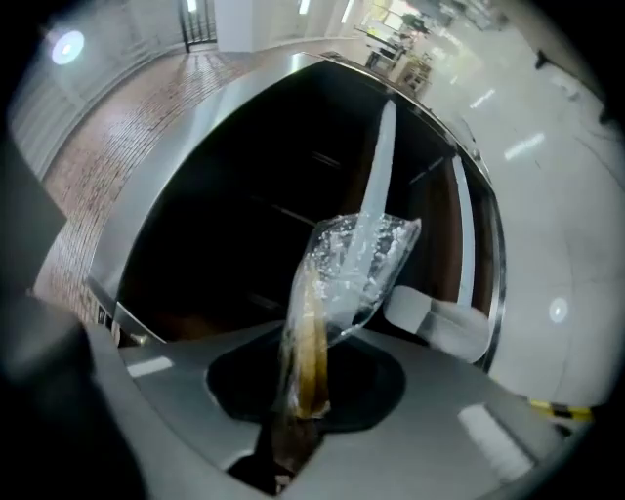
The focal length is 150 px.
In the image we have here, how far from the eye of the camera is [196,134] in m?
0.128

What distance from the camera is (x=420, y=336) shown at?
273 mm

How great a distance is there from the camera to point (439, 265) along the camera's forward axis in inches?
12.82

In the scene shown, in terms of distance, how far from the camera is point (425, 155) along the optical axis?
1.491ft

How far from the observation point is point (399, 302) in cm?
37.0

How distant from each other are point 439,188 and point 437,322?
44.5 centimetres

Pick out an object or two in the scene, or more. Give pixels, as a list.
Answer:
- clear plastic packet (356,259)

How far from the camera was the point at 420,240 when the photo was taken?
1.410 ft

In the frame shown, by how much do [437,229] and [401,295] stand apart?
0.758 feet

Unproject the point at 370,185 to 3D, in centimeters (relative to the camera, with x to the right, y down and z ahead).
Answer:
(9.5, -10.5, 22.2)

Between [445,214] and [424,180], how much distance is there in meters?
0.243

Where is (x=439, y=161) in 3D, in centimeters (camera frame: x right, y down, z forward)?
(50.8, -35.0, 42.9)

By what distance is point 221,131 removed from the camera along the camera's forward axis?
148 mm

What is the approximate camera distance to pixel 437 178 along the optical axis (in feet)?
1.396
